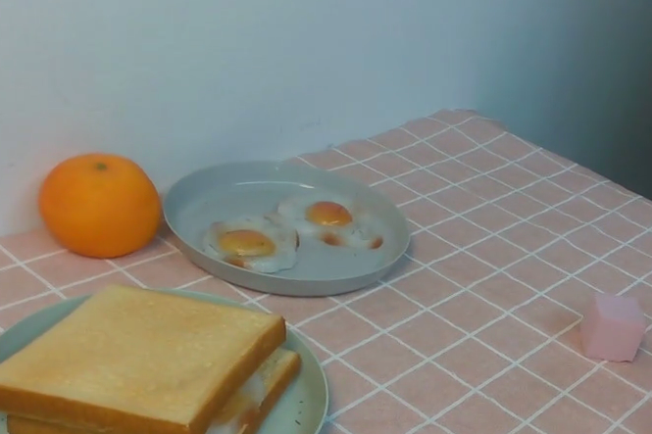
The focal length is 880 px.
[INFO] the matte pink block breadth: 4.8 cm.
